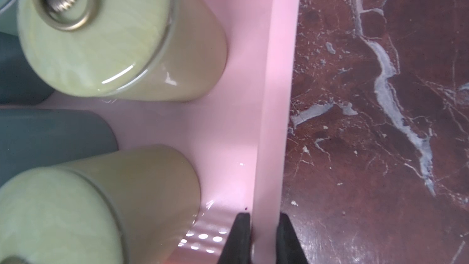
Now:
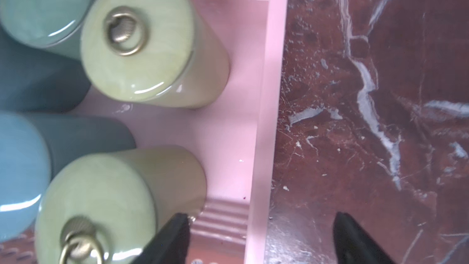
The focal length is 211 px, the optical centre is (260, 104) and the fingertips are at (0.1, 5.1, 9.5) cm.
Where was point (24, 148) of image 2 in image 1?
out of view
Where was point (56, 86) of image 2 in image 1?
[18, 73]
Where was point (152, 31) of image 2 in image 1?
out of view
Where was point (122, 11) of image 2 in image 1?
out of view
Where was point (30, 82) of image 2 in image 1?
out of view
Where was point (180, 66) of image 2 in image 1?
[151, 46]
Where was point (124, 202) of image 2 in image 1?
[78, 237]
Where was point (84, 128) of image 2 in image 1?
[46, 128]
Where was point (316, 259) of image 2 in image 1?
out of view
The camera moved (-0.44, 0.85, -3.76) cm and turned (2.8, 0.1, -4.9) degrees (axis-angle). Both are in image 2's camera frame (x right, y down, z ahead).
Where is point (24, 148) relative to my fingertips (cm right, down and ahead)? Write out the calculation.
Same point in image 1: out of view, so can't triangulate
Depth ≈ 13.6 cm
Right of the camera ≈ -15.3 cm
Down from the camera ≈ 2.7 cm
From the fingertips = (right, down, depth) − fingertips = (-15.3, 2.7, 13.6) − (0.1, 5.1, 9.5) = (-15.4, -2.4, 4.1) cm
Would closing now pinch that exact spot? no
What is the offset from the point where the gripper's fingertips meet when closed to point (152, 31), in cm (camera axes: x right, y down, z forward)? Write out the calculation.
Same point in image 1: out of view, so can't triangulate
Depth ≈ 12.3 cm
Right of the camera ≈ -6.3 cm
Down from the camera ≈ -3.9 cm
From the fingertips = (right, down, depth) − fingertips = (-6.3, -3.9, 12.3) − (0.1, 5.1, 9.5) = (-6.4, -9.0, 2.8) cm
Would closing now pinch that exact spot? no
